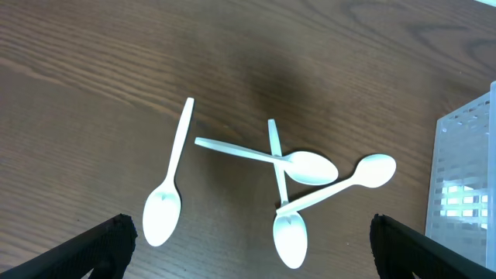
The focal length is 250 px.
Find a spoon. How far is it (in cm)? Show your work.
Location: (163, 204)
Edges: (154, 246), (186, 99)
Size in pixels = √((186 − 154)² + (246 − 99)²) = 150 px
Actual size ≈ 16.9 cm
Distance = focal length × actual size ÷ size in pixels = 250 × 16.9 ÷ 150 = 28.2 cm
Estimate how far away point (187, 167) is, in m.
0.29
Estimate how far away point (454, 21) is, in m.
0.40
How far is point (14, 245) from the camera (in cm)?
24.7
